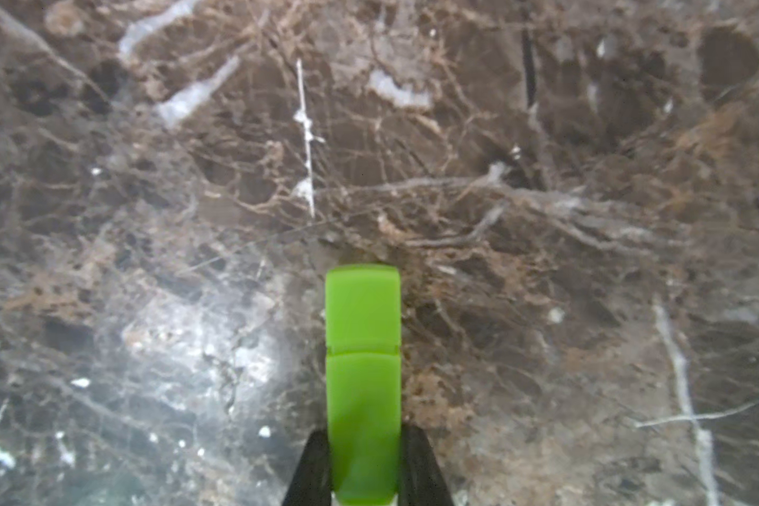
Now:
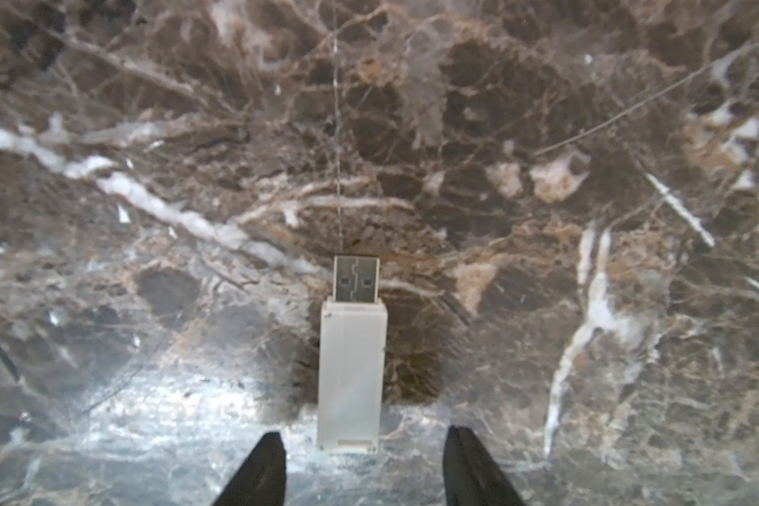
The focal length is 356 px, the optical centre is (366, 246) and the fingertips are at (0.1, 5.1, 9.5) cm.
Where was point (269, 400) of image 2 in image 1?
out of view
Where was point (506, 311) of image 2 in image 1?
out of view
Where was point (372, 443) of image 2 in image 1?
out of view
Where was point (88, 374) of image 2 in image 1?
[602, 126]
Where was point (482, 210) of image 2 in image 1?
out of view
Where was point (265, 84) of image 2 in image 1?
out of view
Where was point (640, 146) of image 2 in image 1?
out of view
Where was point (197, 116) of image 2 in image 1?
out of view
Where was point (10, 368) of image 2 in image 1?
[530, 88]
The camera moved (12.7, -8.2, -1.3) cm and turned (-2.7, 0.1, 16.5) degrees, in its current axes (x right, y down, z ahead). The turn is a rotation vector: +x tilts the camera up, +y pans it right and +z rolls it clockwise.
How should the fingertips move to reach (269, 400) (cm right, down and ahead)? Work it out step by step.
Same point in image 1: out of view, so can't triangulate
Estimated depth ≈ 10.6 cm
Right of the camera ≈ -2.9 cm
Down from the camera ≈ 4.3 cm
Offset = (right, down, depth) − fingertips = (-2.9, 4.3, 10.6) − (0.1, 5.1, 9.5) = (-3.0, -0.8, 1.1) cm
Would the fingertips close on that exact spot? maybe
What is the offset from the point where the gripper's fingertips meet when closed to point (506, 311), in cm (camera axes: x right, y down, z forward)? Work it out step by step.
Same point in image 1: out of view, so can't triangulate
Estimated depth ≈ 10.5 cm
Right of the camera = (x − centre x) × depth ÷ focal length = (506 − 366) × 10.5 ÷ 356 = 4.1 cm
Down from the camera = (y − centre y) × depth ÷ focal length = (311 − 246) × 10.5 ÷ 356 = 1.9 cm
Offset = (right, down, depth) − fingertips = (4.1, 1.9, 10.5) − (0.1, 5.1, 9.5) = (4.0, -3.2, 1.0) cm
Would the fingertips close on that exact spot? no
